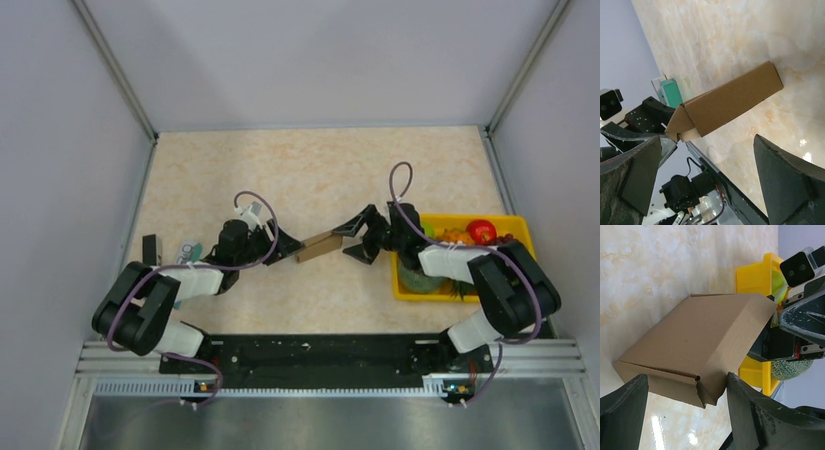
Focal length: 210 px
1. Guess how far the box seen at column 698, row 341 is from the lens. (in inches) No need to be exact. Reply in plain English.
It's 6 in away.
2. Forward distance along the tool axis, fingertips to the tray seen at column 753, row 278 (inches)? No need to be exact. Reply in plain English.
The tray seen at column 753, row 278 is 9 in ahead.
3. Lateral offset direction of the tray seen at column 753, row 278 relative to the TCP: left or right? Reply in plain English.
Right for the tray seen at column 753, row 278.
